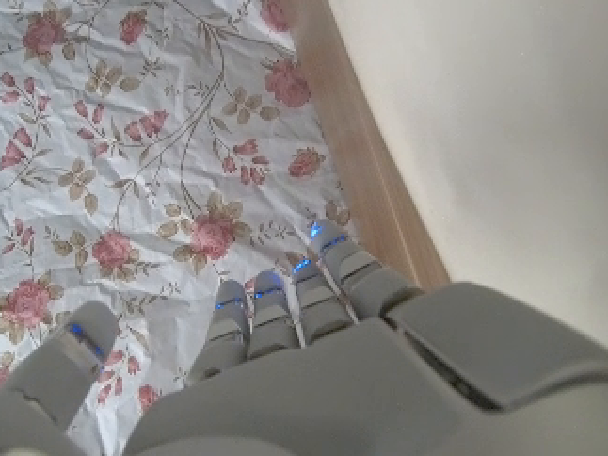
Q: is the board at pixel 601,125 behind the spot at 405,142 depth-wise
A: Nope
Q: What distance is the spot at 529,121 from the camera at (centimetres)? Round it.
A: Maybe 17 cm.
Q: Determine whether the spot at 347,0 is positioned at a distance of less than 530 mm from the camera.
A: Yep
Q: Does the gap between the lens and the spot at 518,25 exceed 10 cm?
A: Yep
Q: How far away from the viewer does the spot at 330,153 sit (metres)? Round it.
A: Its depth is about 0.55 m.
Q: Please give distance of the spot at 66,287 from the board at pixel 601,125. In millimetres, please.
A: Looks like 522 mm.
